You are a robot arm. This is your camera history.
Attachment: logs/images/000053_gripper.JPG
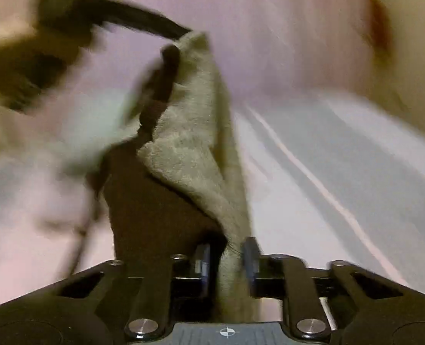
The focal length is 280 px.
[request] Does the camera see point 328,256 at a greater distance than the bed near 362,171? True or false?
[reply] false
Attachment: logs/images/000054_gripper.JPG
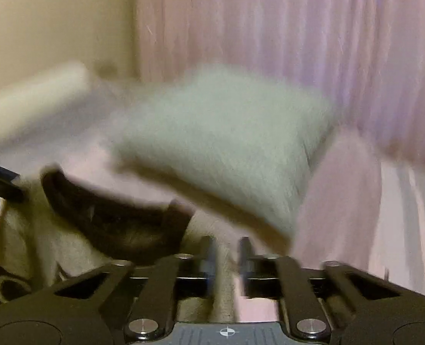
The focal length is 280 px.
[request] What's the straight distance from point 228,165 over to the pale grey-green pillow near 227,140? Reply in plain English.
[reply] Between point 228,165 and the pale grey-green pillow near 227,140, the distance is 56 millimeters.
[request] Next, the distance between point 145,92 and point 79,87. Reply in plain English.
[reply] The distance of point 145,92 from point 79,87 is about 360 millimeters.
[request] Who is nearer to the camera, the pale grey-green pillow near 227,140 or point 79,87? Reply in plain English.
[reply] Comparing the pale grey-green pillow near 227,140 with point 79,87, the nearer to the camera is the pale grey-green pillow near 227,140.
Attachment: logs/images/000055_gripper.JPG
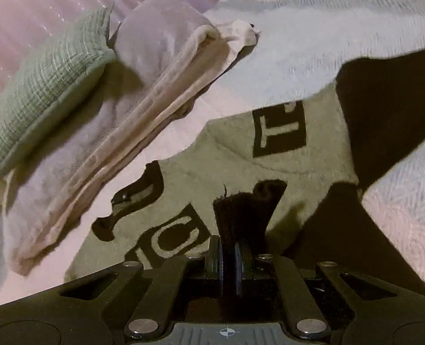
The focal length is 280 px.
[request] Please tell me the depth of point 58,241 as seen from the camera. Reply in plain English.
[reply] Point 58,241 has a depth from the camera of 333 millimeters.
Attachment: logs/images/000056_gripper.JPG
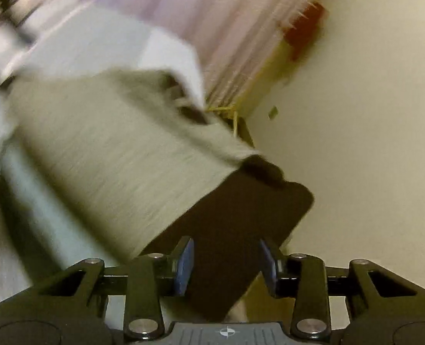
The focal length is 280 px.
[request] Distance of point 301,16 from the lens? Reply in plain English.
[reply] Point 301,16 has a depth from the camera of 1369 millimeters.
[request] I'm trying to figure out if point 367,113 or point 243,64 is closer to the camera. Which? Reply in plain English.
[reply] When point 367,113 and point 243,64 are compared by distance to the camera, the closer is point 367,113.
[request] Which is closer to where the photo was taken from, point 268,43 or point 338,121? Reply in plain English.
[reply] Between point 268,43 and point 338,121, the one that comes first in depth is point 338,121.
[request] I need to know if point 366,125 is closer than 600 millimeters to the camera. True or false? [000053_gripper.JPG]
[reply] false
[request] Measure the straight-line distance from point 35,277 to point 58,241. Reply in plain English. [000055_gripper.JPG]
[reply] Point 35,277 and point 58,241 are 67 millimeters apart.
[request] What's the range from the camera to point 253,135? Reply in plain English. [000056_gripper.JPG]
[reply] From the look of it, point 253,135 is 1734 millimeters from the camera.
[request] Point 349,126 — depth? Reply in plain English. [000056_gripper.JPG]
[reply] Point 349,126 sits 1164 millimeters from the camera.
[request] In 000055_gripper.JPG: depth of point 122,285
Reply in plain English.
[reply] Point 122,285 sits 70 millimeters from the camera.
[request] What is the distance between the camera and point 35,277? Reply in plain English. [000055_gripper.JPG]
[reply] Point 35,277 is at a depth of 315 millimeters.
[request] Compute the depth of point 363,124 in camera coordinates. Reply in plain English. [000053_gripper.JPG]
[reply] Looking through the camera, point 363,124 is about 1029 millimeters away.
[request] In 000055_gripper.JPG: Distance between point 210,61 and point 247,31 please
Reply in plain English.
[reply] Measured in 3D, the distance from point 210,61 to point 247,31 is 59 millimeters.
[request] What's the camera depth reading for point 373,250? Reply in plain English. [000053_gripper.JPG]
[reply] The z-distance from the camera to point 373,250 is 529 millimeters.
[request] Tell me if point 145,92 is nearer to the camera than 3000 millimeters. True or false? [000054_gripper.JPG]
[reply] true
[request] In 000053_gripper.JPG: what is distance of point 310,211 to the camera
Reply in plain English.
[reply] The image puts point 310,211 at a depth of 682 millimeters.
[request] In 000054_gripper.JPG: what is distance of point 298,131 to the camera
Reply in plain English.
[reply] Along the camera's viewing axis, point 298,131 is 533 millimeters out.
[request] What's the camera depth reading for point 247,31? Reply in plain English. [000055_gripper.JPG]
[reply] Measured from the camera, point 247,31 is 306 millimeters away.
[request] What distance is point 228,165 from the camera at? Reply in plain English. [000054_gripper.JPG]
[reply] Along the camera's viewing axis, point 228,165 is 461 millimeters out.
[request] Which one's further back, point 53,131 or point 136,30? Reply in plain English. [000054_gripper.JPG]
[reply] As for point 53,131 and point 136,30, the farther away is point 136,30.
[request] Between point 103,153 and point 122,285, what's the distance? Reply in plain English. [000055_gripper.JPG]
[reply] Point 103,153 and point 122,285 are 278 millimeters apart.
